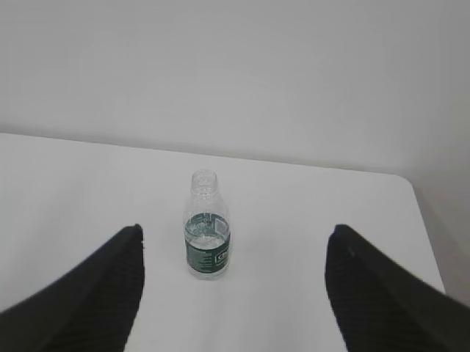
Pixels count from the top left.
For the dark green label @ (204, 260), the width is 5.5 centimeters.
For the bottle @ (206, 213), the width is 5.4 centimeters.
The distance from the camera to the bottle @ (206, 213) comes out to 42.2 centimeters.
